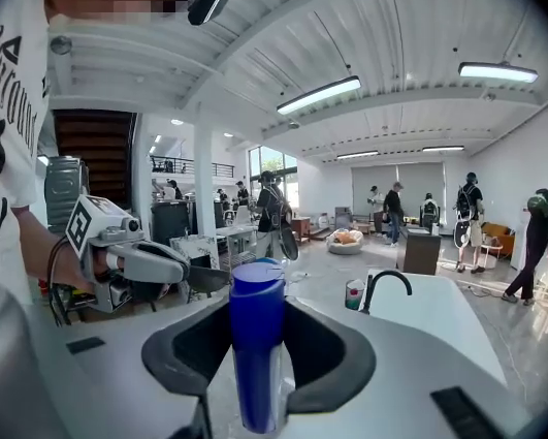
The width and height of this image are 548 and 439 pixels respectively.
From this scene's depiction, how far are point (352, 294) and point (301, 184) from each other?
532.8cm

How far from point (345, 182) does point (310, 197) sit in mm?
1525

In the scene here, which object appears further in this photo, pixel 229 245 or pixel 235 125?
pixel 235 125

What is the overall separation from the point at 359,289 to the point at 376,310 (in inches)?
34.77

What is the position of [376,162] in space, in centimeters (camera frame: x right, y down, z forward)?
(393.9, -213.8, 528.2)

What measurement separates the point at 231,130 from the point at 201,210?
170.2 centimetres

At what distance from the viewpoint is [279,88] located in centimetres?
200.3

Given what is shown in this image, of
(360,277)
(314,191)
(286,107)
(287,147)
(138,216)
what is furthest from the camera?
(314,191)

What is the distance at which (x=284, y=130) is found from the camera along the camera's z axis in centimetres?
320.4

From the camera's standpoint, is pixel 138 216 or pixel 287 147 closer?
pixel 138 216

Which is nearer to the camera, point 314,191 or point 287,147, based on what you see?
point 287,147

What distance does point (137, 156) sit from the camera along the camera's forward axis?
176.6cm

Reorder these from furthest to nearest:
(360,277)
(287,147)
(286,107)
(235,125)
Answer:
(287,147)
(235,125)
(360,277)
(286,107)

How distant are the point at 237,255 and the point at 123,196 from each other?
299.8 cm

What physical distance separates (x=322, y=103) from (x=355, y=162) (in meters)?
3.913

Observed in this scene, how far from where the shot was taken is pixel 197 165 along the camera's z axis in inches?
90.21

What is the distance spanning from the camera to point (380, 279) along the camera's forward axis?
115.6 cm

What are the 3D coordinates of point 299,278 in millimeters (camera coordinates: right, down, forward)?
(445, 991, 2539)

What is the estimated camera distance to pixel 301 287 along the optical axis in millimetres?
2238

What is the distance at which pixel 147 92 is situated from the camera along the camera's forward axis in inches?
55.42

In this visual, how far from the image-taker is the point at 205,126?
227.5 cm

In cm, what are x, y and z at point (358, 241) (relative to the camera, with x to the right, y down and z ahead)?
(208.6, 52.9, 361.9)

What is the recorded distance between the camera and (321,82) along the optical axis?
6.074 feet
